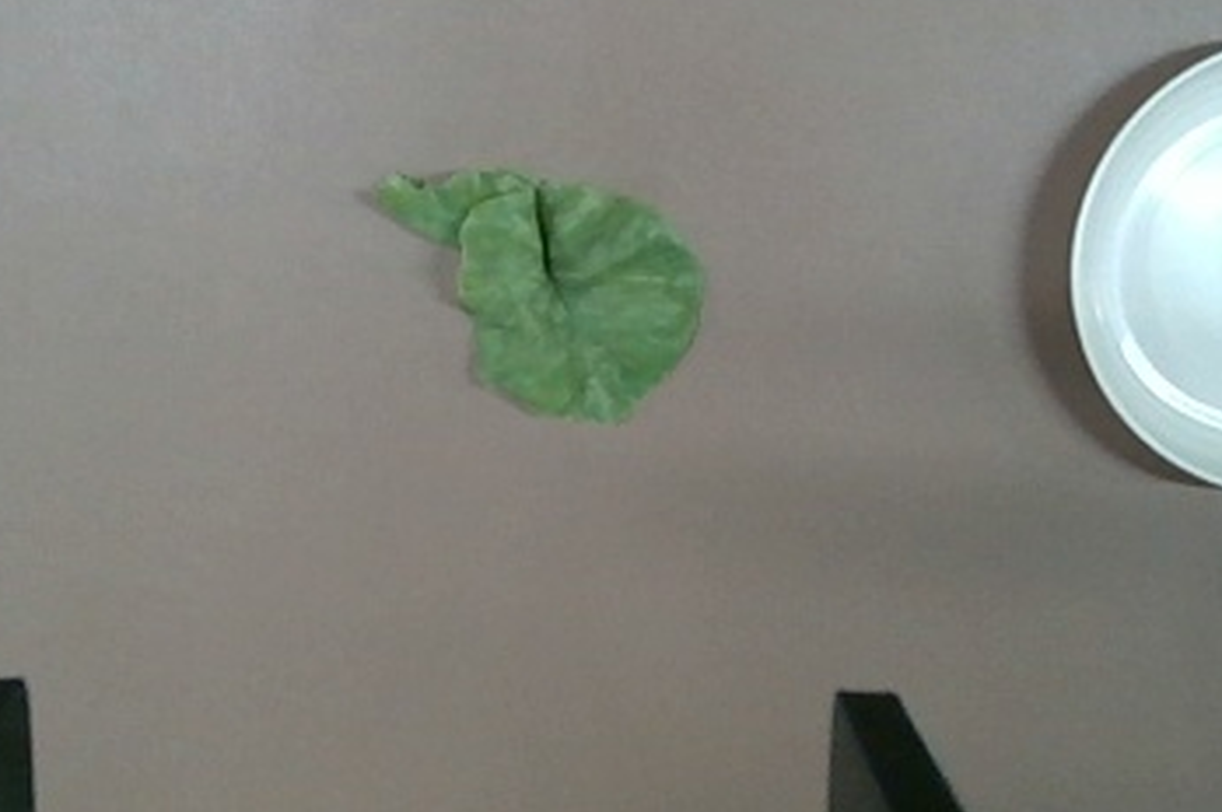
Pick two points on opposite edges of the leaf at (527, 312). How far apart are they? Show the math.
Actual size ≈ 9.6 cm
Endpoints: (509, 398), (555, 182)
Apparent size = √((555 − 509)² + (398 − 182)²) = 221 px
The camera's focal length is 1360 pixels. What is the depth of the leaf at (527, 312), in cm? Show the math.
Distance from the camera = focal length × actual size ÷ apparent size = 1360 × 9.6 ÷ 221 = 59.1 cm
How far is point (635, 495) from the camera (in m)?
0.602
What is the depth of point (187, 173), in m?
0.591
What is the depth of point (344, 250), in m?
0.594
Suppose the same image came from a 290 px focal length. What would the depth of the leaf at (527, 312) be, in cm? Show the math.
Distance from the camera = focal length × actual size ÷ apparent size = 290 × 9.6 ÷ 221 = 12.6 cm
